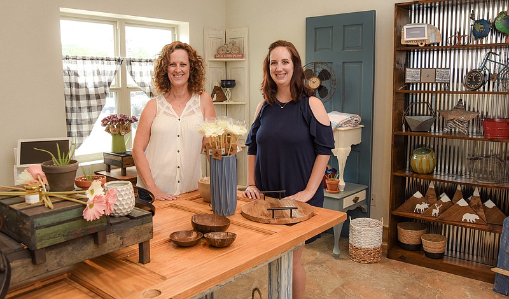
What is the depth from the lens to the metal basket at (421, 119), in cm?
398.0
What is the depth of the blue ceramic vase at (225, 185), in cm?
208.0
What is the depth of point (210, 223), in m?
1.885
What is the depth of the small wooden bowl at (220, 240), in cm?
172.0
